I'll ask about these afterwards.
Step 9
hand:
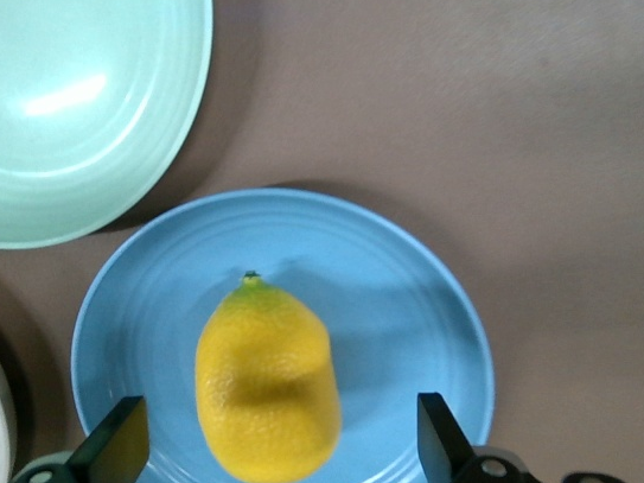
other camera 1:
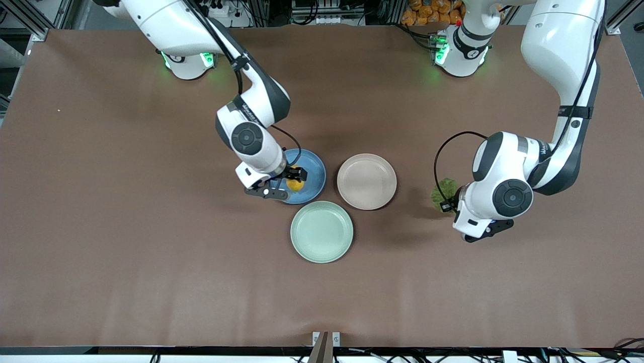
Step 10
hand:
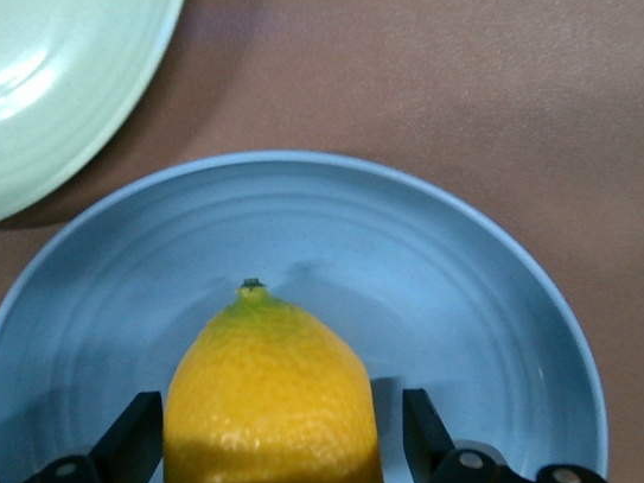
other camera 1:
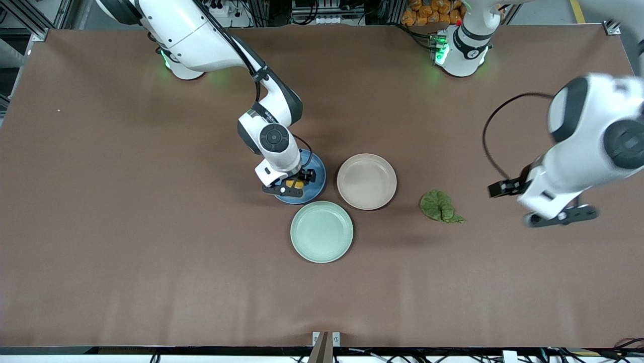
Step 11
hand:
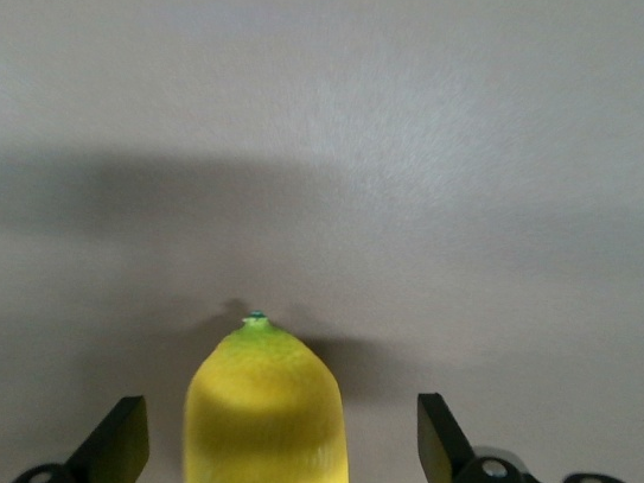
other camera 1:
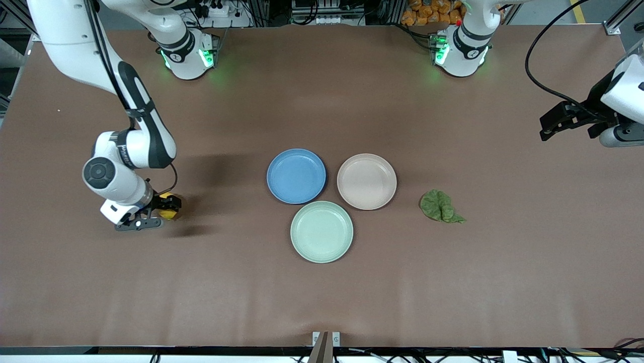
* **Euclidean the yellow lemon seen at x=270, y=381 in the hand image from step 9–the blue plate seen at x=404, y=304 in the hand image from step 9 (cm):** 7.6
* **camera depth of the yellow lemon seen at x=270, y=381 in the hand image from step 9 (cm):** 16.9
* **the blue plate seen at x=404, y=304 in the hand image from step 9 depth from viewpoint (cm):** 21.3
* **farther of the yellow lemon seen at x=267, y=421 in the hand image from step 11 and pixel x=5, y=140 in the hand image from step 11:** pixel x=5, y=140 in the hand image from step 11
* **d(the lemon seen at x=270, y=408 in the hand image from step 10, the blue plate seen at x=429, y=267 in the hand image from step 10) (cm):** 6.7
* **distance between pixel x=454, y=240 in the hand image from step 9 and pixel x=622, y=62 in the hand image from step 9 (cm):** 10.0
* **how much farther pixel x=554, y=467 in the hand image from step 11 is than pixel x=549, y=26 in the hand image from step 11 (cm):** 3.3
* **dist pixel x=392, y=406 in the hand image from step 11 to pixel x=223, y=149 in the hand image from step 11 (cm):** 13.1
